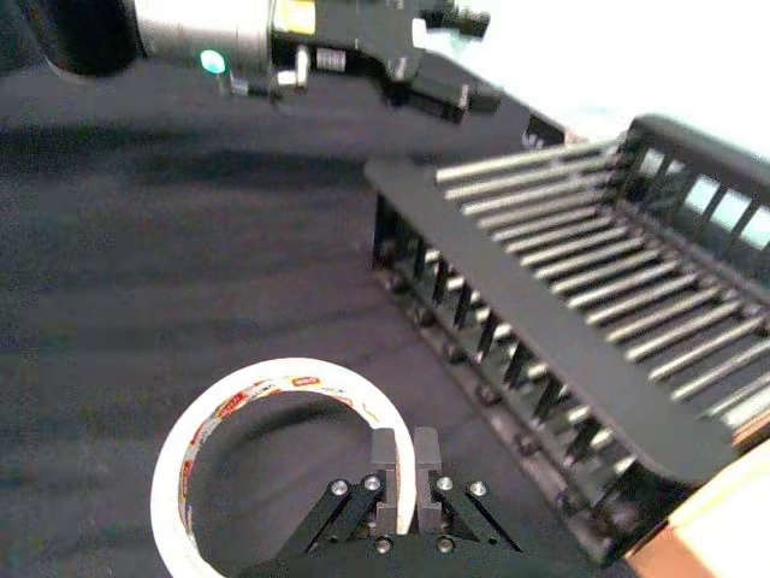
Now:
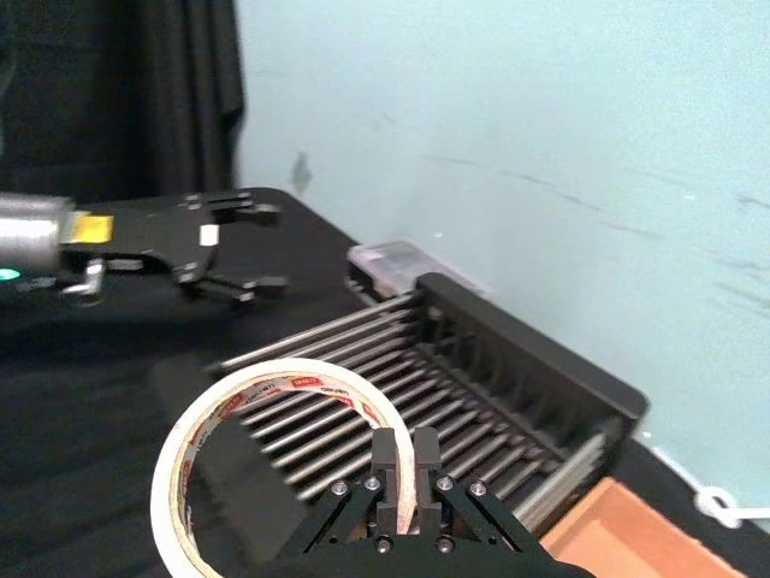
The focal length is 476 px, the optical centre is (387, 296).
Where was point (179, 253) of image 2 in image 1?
[391, 45]
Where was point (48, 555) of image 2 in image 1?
[262, 341]
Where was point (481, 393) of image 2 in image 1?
[704, 256]
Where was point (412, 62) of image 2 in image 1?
out of view
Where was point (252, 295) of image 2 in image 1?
[467, 102]
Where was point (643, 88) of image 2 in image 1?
out of view
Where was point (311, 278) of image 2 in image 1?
[481, 135]
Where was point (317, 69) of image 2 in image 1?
out of view
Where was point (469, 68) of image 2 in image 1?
out of view
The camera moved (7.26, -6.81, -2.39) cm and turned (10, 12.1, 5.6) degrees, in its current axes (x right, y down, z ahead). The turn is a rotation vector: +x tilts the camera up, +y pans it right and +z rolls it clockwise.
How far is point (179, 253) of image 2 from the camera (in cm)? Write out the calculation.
In image 1: (391, 45)
Lens distortion: small
Without the rotation = (391, 45) rotated by (-10, -12.1, -5.6) degrees = (273, 144)
Disparity in y = 144 - 253 = -109 px
Pixels from centre = 144 - 296 = -152 px
Depth = (focal length × move down - pixels from centre × move ahead) / disparity = (476 × (-6.81) - (-152) × (-2.39)) / (-109) = (-3241.56 - 363.28) / (-109) = -3604.84 / (-109) = 33.1 cm
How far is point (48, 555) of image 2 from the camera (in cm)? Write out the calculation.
In image 1: (262, 341)
Lens distortion: small
Without the rotation = (262, 341) rotated by (-10, -12.1, -5.6) degrees = (149, 454)
Disparity in x = 149 - 48 = 101 px
Pixels from centre = 149 - 387 = -238 px
Depth = (focal length × move right - pixels from centre × move ahead) / disparity = (476 × 7.26 - (-238) × (-2.39)) / 101 = (3455.76 - 568.82) / 101 = 2886.94 / 101 = 28.6 cm
